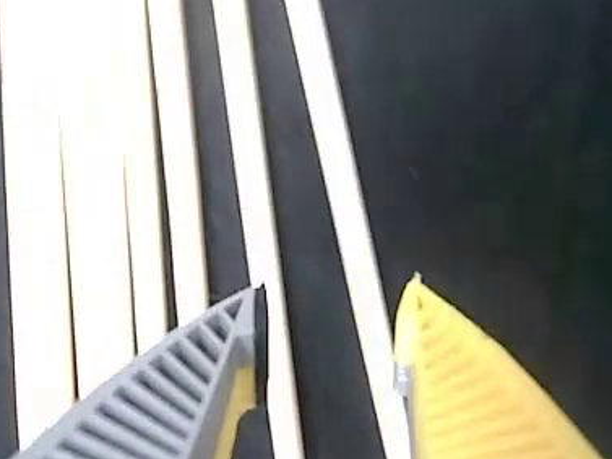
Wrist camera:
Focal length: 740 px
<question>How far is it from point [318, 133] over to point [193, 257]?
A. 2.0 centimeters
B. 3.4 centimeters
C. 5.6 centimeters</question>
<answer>B</answer>
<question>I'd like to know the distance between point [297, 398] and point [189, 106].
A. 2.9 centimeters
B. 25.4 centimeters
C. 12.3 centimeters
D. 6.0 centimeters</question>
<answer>D</answer>
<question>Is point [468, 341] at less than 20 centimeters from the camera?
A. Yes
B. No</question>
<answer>A</answer>
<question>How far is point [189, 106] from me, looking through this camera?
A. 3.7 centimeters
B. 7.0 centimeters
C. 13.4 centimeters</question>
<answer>C</answer>
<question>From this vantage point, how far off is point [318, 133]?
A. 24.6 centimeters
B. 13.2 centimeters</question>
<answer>B</answer>
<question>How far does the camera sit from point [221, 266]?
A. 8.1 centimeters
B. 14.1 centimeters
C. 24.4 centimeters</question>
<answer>B</answer>
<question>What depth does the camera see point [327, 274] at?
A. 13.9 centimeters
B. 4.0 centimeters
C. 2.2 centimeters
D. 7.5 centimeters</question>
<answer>A</answer>
